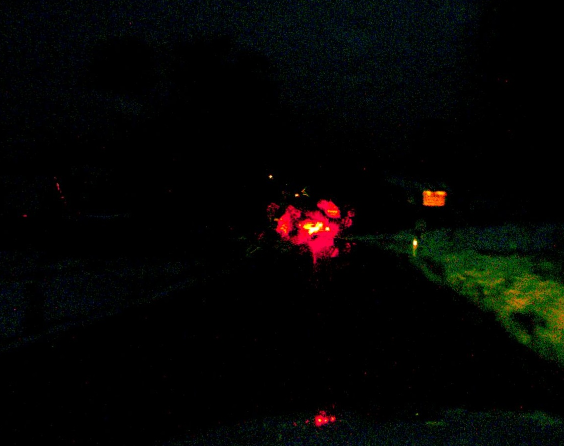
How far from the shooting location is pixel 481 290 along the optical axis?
902 cm

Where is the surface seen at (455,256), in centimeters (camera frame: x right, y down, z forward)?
(681, 133, 1845)

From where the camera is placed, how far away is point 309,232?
44.8 m

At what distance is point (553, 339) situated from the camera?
5354 millimetres

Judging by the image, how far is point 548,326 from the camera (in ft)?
18.8

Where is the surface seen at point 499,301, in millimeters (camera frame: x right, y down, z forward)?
(3753, 1363, 7926)

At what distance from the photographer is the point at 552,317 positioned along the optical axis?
5.92m

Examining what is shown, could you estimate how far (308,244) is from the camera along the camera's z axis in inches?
1767

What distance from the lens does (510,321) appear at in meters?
6.55

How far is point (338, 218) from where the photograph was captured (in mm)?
53954

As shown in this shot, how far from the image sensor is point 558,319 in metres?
5.77
